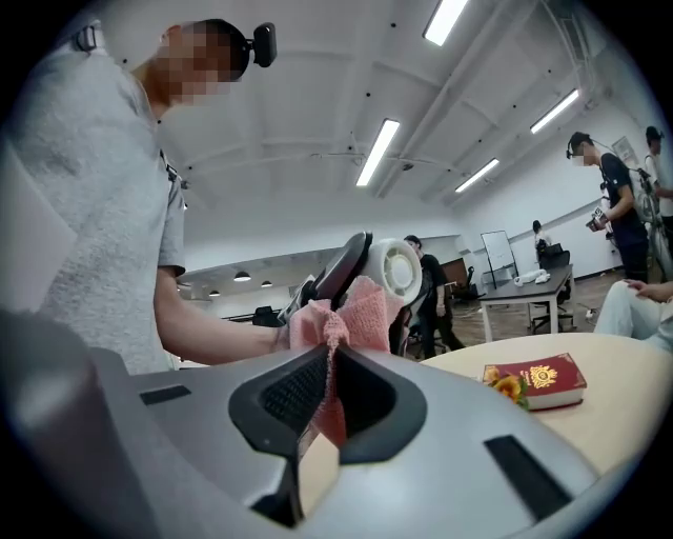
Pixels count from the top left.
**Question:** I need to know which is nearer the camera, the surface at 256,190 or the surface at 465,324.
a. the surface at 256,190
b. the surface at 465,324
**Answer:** b. the surface at 465,324

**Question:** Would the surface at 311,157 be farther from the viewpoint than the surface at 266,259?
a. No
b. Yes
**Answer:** a. No

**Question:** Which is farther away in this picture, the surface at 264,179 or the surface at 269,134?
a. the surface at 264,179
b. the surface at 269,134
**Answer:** a. the surface at 264,179

